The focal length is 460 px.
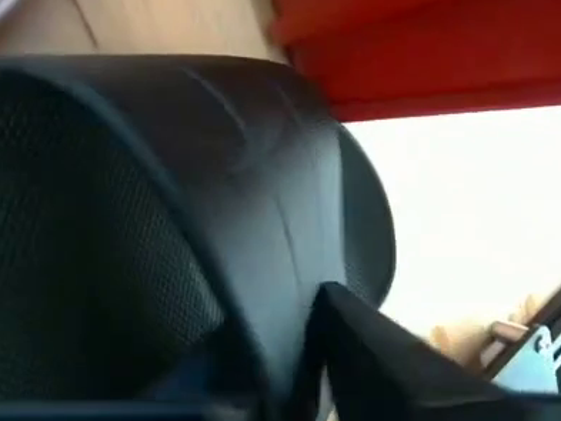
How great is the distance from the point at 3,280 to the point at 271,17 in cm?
11.6

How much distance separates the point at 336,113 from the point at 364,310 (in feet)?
0.302

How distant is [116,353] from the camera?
12.2 centimetres

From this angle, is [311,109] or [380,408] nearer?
[380,408]

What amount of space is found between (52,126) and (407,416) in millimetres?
91

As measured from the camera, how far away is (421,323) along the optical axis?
0.738 feet

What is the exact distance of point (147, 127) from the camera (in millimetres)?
80

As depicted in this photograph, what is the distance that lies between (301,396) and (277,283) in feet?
0.076

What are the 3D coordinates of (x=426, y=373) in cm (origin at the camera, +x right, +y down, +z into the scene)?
(2.0, 2.3, 6.5)

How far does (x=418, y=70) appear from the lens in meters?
0.131

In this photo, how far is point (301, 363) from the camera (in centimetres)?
9.4

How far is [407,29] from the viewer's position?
0.126 meters

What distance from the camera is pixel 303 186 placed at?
0.121 metres

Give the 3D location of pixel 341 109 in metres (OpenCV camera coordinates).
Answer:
(0.021, -0.035, 0.161)

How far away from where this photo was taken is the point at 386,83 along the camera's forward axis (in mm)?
142

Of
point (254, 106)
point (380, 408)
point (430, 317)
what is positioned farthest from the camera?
point (430, 317)

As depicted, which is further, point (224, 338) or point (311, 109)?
point (311, 109)

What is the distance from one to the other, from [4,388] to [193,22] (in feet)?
0.379

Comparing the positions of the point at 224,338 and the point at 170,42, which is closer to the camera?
the point at 224,338

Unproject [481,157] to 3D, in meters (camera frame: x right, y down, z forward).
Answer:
(0.101, -0.026, 0.239)

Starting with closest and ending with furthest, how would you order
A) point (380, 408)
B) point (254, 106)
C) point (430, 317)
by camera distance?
point (380, 408), point (254, 106), point (430, 317)

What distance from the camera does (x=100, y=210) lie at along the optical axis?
0.113 metres

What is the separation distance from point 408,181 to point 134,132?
15.2 cm
